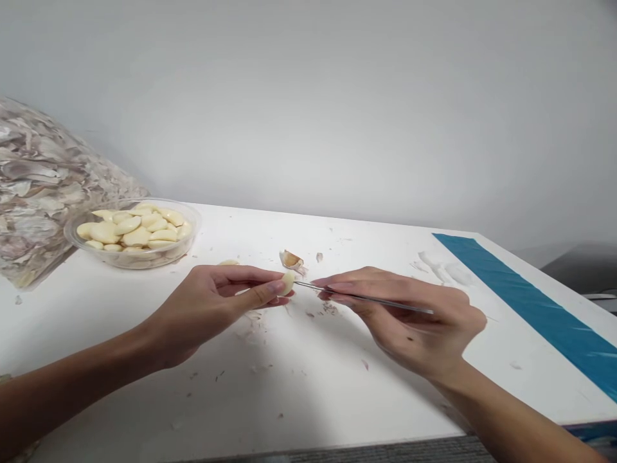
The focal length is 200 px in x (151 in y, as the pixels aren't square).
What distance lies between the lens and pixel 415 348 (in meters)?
0.142

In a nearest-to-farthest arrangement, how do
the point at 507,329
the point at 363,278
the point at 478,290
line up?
the point at 363,278
the point at 507,329
the point at 478,290

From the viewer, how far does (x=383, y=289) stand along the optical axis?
13.2 cm

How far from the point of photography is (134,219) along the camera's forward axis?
184 millimetres

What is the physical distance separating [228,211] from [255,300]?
0.957 ft

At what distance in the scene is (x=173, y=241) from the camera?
193 mm

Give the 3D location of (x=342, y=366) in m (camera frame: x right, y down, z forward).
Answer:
(0.031, 0.174, 0.209)

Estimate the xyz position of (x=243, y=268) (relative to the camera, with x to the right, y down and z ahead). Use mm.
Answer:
(-53, 40, 159)

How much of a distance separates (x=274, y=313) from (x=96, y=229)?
0.228 m

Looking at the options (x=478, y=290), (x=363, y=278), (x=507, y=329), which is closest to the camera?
(x=363, y=278)

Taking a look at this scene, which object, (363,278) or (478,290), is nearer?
(363,278)

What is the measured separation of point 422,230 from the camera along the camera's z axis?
562mm

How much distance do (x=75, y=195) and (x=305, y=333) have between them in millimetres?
326

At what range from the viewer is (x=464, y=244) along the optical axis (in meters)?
0.559

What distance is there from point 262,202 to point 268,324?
45.6cm

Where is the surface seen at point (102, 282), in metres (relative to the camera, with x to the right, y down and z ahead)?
(-0.225, 0.076, 0.178)

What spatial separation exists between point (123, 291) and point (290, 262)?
0.205 metres

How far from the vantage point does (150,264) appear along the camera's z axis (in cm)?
20.7

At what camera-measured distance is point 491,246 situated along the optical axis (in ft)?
1.958

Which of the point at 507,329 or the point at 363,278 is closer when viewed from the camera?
the point at 363,278

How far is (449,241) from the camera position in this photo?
0.548m

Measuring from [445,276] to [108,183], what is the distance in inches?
21.83
